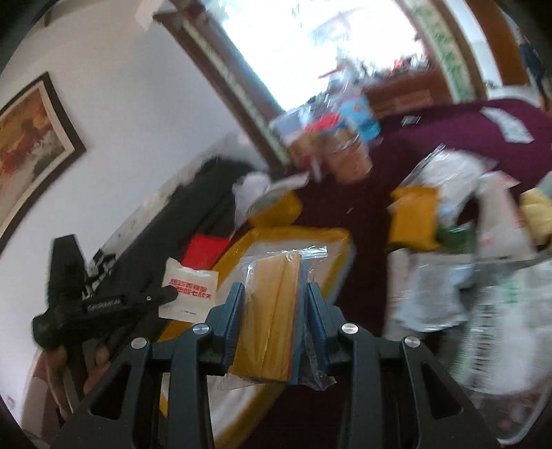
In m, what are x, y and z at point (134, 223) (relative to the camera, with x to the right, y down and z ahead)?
(-0.911, -0.057, 1.153)

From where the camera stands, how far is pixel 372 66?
85.9cm

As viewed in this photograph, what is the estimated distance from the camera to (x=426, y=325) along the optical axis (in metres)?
0.125

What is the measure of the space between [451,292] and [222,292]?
11.91 inches

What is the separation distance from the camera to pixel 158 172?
49.76 inches

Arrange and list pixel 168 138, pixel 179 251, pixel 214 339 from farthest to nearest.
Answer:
pixel 168 138 > pixel 179 251 > pixel 214 339

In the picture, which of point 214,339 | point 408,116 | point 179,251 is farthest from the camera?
point 179,251

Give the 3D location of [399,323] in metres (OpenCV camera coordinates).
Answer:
(0.110, 0.081, 0.152)

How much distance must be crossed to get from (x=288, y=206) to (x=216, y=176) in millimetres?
1130

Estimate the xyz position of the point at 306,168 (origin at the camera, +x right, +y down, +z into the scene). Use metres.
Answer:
(0.075, -0.150, 0.481)

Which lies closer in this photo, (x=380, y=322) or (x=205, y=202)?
(x=380, y=322)

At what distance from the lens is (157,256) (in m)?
1.064

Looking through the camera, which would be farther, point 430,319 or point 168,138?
point 168,138

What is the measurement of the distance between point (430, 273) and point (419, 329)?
58mm

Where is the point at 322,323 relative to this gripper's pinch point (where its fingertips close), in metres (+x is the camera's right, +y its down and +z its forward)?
(0.019, 0.002, -0.048)

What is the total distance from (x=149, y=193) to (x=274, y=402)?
1.435 meters

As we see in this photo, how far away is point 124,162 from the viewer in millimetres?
1087

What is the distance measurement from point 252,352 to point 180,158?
1549 millimetres

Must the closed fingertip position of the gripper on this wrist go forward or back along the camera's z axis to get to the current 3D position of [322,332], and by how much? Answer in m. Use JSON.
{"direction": "back", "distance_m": 0.053}

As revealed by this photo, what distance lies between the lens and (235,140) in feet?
5.354

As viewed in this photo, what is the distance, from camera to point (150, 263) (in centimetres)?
103.3

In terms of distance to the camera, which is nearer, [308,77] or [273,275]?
[273,275]

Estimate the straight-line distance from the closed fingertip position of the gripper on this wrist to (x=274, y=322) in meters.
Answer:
0.031

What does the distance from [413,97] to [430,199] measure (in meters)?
1.064

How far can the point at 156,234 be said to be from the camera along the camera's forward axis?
1.111 m

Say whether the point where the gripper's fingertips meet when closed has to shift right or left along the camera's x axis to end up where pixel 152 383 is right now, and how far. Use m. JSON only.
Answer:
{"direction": "left", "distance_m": 0.045}

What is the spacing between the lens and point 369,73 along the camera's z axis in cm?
87.0
